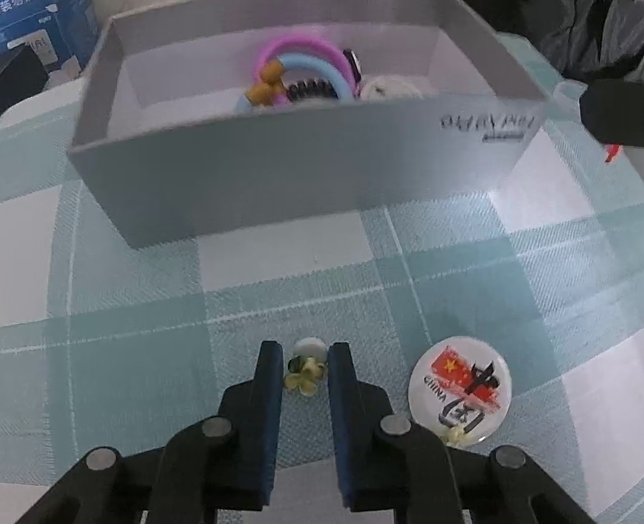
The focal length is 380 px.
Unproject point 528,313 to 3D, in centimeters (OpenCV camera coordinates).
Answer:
(9.2, 2.3, 14.8)

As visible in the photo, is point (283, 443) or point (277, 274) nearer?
point (283, 443)

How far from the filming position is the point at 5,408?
0.107 meters

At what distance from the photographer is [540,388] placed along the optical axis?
13.3 cm

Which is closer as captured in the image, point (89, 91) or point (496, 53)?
point (89, 91)

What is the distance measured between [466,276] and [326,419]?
0.274 feet

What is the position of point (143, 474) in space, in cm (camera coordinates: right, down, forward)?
(-3.7, 4.6, 6.4)

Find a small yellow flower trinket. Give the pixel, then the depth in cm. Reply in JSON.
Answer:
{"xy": [303, 376], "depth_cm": 12.2}

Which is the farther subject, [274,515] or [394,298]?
[394,298]

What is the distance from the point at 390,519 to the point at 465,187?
0.144m

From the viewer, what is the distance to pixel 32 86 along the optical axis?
0.606m

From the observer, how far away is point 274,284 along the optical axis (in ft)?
0.477

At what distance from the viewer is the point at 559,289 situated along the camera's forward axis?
0.154 meters

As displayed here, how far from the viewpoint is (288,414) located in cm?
12.4

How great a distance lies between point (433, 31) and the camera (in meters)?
0.180

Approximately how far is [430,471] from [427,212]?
4.86 inches

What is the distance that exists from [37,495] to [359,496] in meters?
0.130

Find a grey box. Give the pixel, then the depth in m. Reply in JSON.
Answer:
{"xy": [279, 178], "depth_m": 0.130}

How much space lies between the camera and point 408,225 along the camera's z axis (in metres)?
0.162
